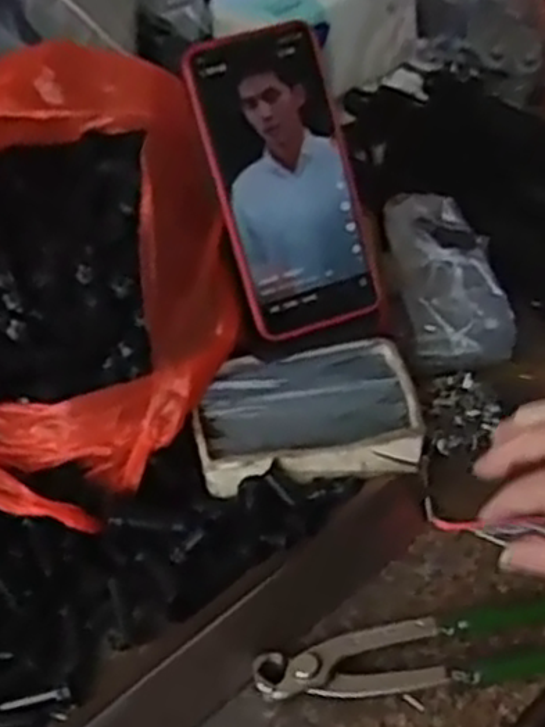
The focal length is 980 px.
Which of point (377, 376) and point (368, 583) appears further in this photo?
point (377, 376)

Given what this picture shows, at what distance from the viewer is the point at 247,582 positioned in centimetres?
51.7

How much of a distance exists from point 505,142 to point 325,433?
11.13 inches

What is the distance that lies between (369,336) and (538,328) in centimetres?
12.1

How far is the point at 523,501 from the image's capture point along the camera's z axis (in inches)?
17.38

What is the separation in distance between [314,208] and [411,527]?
191mm

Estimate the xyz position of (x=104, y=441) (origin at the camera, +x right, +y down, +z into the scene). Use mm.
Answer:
(-91, 43, 529)

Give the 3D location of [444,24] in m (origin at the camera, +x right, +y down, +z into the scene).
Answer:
(0.145, -0.282, 0.872)

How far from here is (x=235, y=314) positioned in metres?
0.584

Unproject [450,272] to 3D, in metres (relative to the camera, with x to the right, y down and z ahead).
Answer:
(0.111, -0.055, 0.625)

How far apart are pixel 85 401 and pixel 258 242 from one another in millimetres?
134

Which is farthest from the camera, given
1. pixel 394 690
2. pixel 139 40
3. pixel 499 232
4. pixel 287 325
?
pixel 139 40

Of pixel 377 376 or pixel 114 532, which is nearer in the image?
pixel 114 532

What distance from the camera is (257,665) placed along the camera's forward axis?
0.470m

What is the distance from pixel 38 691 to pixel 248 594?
0.387 ft

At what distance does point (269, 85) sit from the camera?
22.41 inches

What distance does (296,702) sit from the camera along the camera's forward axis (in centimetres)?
46.5

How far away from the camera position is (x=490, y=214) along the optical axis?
2.260ft

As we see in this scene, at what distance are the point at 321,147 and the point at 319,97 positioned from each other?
0.027 m

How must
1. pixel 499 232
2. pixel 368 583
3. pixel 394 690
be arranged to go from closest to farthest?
pixel 394 690 → pixel 368 583 → pixel 499 232

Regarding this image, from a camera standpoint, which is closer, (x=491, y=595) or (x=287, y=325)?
(x=491, y=595)

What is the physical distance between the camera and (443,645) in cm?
48.6

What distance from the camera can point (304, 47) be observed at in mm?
568
